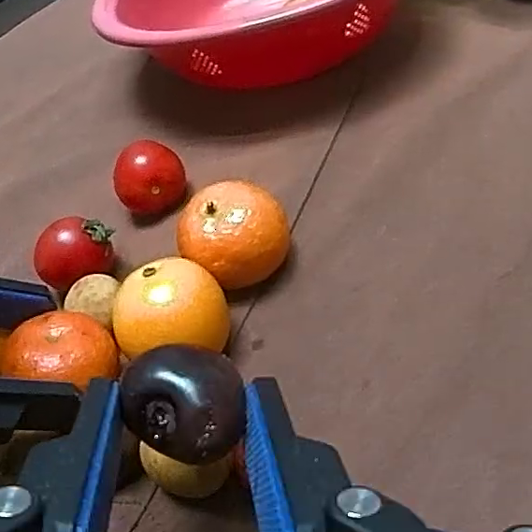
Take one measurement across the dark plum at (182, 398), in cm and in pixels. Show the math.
Actual size ≈ 2.4 cm
Edge pixels: (182, 345), (182, 463)
Size in pixels = 463 − 345 = 118 px
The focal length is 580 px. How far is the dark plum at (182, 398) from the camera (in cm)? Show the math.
Depth = focal length × actual size / size in pixels = 580 × 2.4 / 118 = 11.8 cm
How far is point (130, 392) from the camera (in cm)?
11.6
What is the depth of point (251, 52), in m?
0.239
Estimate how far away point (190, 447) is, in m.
0.111
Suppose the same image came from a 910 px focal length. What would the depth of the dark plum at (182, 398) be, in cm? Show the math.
Depth = focal length × actual size / size in pixels = 910 × 2.4 / 118 = 18.5 cm
